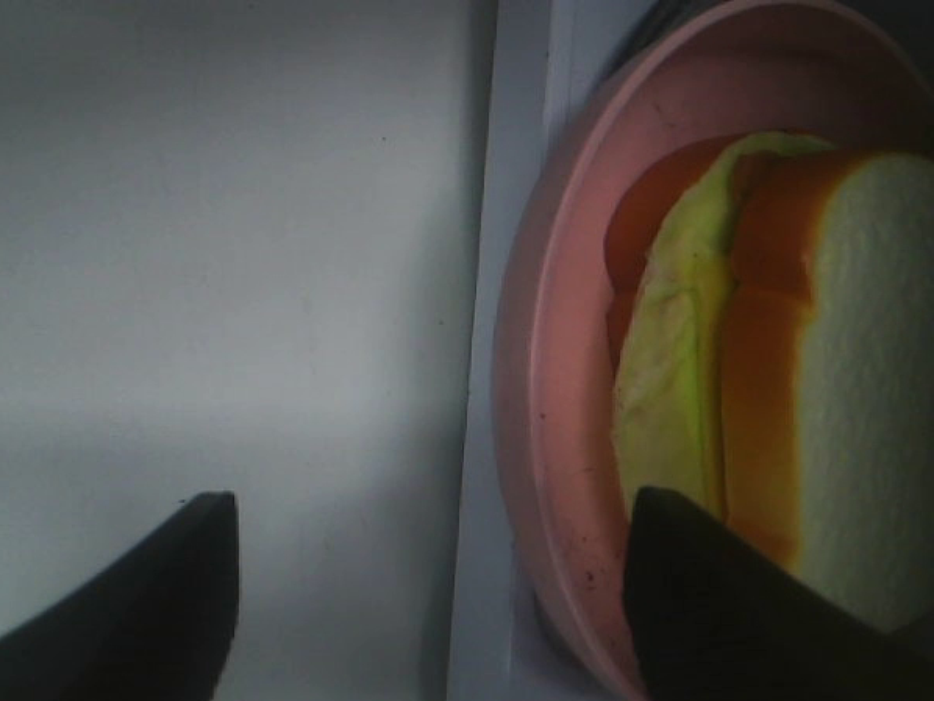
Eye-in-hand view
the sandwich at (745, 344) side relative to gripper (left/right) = right
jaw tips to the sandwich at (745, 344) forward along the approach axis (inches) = 4
